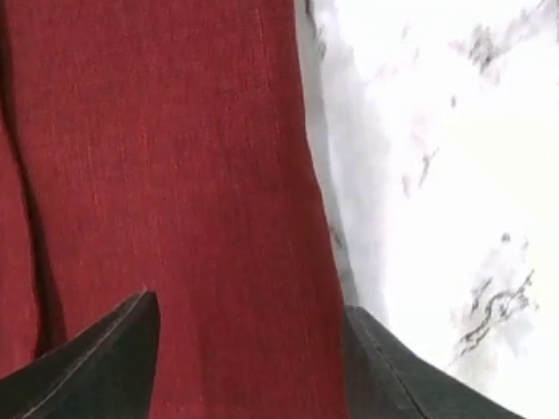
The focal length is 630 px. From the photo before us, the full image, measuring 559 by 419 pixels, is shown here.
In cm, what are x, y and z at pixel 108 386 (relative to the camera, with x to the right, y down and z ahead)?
(-3.0, 3.1, 10.9)

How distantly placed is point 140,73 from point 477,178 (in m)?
0.096

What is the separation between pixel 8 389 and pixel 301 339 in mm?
100

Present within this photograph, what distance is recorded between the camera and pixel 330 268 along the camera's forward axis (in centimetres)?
17.6

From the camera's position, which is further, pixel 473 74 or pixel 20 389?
pixel 473 74

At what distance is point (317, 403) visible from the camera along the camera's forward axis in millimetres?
181

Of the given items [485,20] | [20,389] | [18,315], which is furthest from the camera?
[18,315]

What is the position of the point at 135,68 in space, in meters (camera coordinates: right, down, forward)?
(-0.040, -0.039, 0.174)

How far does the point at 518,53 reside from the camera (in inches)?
6.46

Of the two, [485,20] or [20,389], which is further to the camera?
[485,20]

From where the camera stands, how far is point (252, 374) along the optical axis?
18.2 centimetres

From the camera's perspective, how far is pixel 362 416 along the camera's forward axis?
0.116 metres

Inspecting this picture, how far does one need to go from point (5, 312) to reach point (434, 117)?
5.38 inches

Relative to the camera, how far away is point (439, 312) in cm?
17.7

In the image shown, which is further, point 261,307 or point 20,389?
point 261,307

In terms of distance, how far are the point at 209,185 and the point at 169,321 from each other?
0.140 feet

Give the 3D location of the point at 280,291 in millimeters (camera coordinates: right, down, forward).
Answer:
(0, 23, 176)

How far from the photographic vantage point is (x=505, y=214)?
0.170 m

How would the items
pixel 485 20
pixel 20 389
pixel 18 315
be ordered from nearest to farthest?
pixel 20 389 < pixel 485 20 < pixel 18 315

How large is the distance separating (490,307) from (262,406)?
0.072 m

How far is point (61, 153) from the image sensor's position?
18.1 centimetres

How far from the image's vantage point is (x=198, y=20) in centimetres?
17.0

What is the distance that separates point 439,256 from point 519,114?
0.140ft
